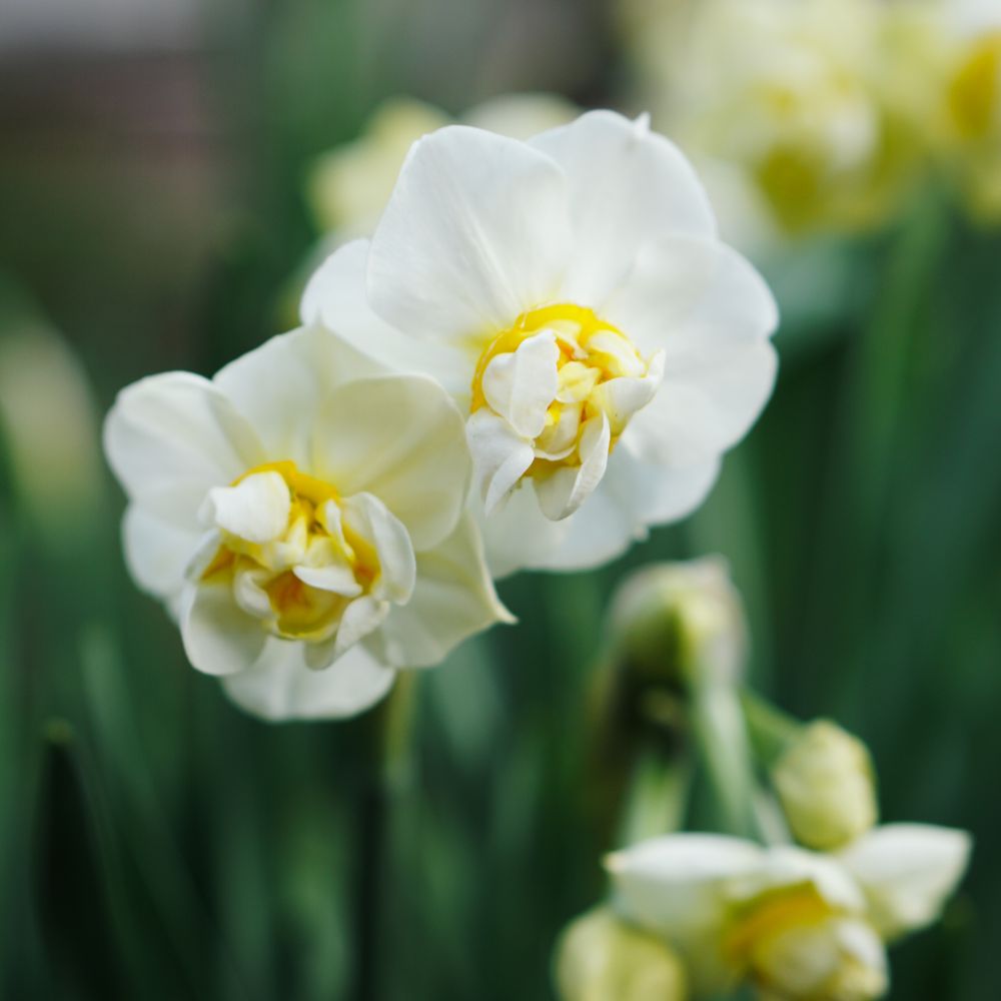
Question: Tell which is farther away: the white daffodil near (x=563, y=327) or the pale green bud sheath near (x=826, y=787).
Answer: the pale green bud sheath

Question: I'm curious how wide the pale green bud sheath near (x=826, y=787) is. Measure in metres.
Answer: about 0.011 metres

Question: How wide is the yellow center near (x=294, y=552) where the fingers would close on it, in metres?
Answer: about 0.016 metres

